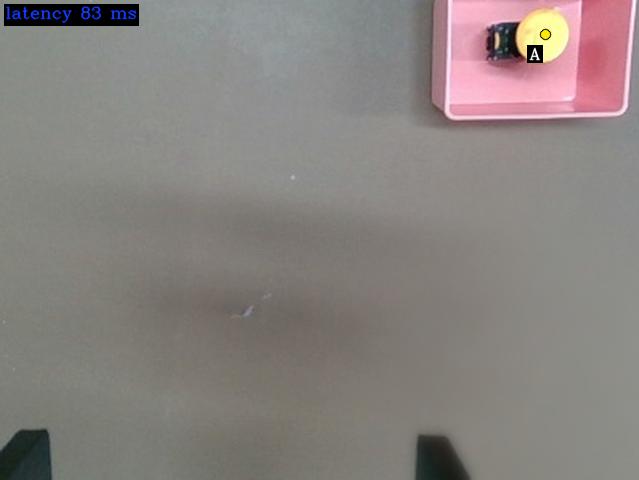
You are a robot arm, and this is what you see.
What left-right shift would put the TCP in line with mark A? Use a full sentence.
Measured left/right from the fingertips, mark A sits 20.8 cm right.

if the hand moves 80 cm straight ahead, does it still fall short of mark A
nope

